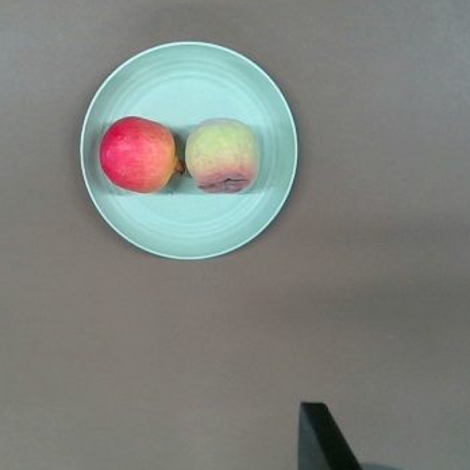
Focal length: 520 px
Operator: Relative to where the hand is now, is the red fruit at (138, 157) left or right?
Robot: left
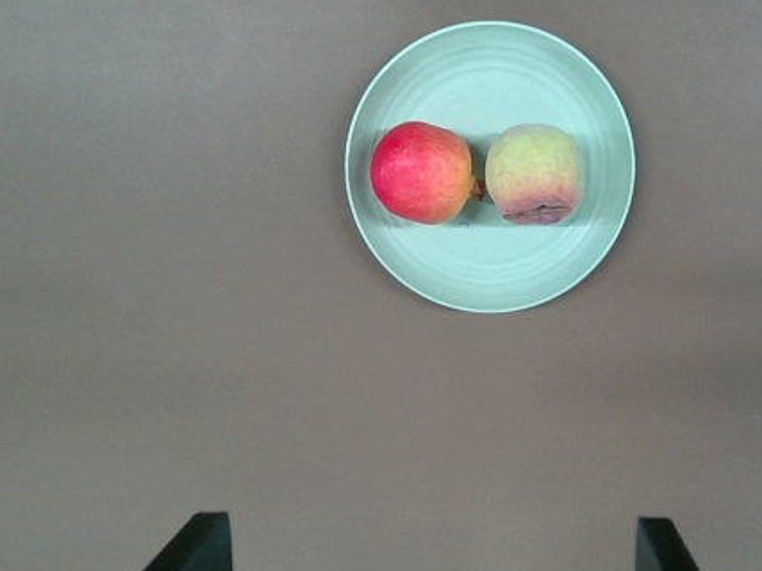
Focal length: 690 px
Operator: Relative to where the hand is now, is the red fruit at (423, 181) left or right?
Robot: left
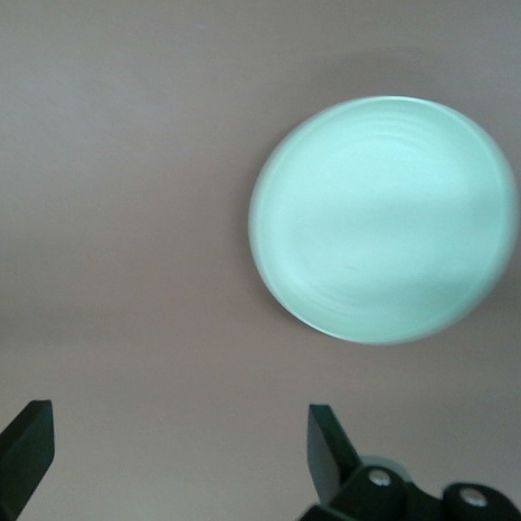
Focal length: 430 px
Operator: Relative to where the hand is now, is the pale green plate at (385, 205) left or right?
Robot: right
